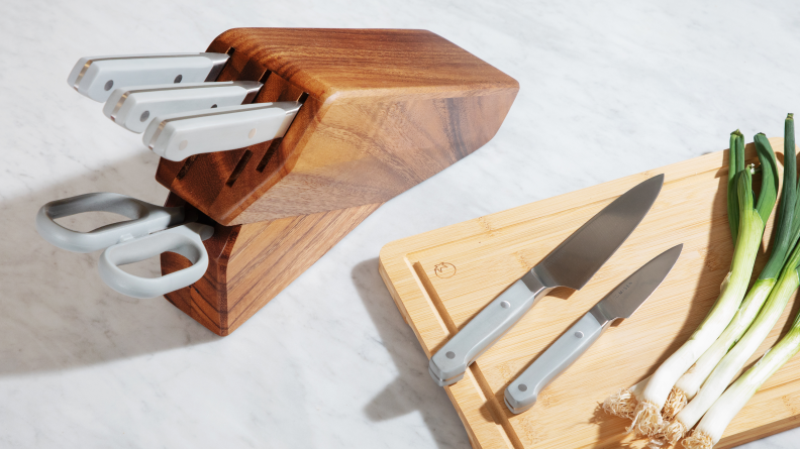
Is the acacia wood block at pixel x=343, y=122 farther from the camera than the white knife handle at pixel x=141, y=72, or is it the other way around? acacia wood block
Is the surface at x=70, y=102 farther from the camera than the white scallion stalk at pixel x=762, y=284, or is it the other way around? surface at x=70, y=102
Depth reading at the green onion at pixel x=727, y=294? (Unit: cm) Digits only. 67.5
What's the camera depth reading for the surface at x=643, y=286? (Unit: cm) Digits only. 69.0
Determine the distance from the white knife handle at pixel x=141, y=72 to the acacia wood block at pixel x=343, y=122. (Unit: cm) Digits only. 15.1
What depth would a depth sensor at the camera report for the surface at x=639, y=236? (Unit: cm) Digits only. 75.2
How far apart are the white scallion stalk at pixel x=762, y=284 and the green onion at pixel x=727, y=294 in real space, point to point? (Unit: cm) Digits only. 3.1
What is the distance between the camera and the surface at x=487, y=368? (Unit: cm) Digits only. 65.6
